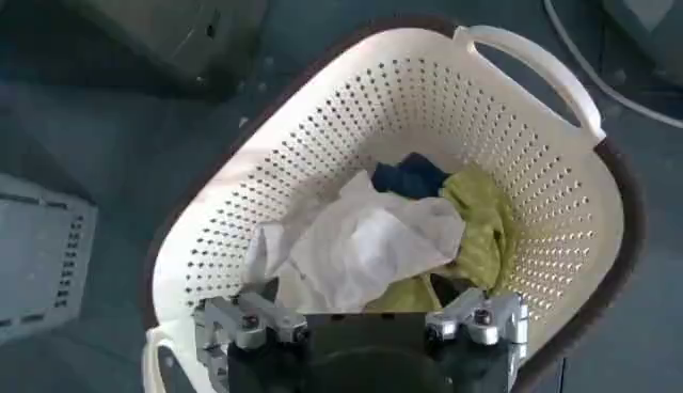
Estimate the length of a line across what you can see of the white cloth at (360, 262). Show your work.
Physical size ≈ 12.1 cm
Opposite edges: (330, 204), (378, 296)
Apparent size = √((378 - 330)² + (296 - 204)²) = 104 px
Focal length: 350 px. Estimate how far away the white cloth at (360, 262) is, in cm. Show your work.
Distance from the camera = focal length · physical size / apparent size = 350 · 12.1 / 104 = 40.7 cm
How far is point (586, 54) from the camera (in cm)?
49.8
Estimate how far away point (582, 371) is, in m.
0.444
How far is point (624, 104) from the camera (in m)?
0.478
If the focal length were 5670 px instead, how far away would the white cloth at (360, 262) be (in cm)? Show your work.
Distance from the camera = focal length · physical size / apparent size = 5670 · 12.1 / 104 = 659.7 cm
